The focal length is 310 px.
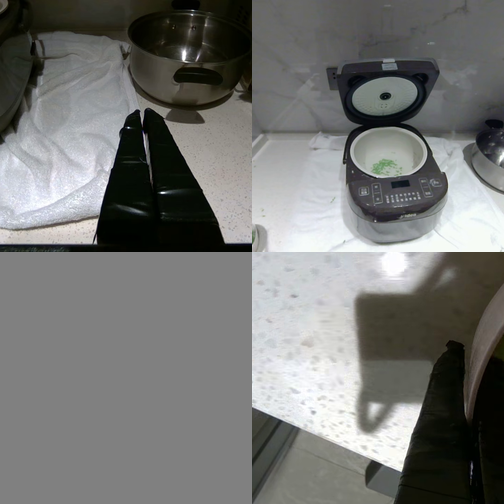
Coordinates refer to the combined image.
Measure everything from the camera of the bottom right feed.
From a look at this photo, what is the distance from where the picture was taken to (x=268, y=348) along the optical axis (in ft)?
0.494

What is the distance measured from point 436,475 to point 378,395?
83 mm

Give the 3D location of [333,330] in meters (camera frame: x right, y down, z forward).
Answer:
(-0.019, -0.021, 0.142)

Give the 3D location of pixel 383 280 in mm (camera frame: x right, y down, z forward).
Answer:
(3, -40, 127)

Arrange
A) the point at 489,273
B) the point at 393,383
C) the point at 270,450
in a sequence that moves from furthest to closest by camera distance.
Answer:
1. the point at 270,450
2. the point at 393,383
3. the point at 489,273

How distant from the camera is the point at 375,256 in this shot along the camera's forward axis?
12.3cm

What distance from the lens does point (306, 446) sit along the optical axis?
1.412 metres

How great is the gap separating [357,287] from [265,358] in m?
0.056

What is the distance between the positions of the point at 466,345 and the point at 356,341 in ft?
0.163

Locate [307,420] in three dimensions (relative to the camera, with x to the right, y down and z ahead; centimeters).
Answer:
(-3.5, 2.2, 16.9)

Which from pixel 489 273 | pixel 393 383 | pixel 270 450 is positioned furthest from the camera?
pixel 270 450

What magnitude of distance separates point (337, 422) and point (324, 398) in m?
0.016

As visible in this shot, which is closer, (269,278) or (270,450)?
(269,278)

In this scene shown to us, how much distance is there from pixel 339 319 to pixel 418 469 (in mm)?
82

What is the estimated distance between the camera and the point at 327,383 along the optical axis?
0.156m

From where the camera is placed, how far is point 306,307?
13.8 cm

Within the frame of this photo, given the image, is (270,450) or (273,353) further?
(270,450)

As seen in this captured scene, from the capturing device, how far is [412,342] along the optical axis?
0.455 feet

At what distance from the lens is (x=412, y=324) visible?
0.442ft

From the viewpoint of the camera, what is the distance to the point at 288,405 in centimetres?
16.6

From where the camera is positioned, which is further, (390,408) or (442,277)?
(390,408)

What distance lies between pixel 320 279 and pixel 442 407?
0.244 feet

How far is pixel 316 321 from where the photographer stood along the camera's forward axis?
141 mm
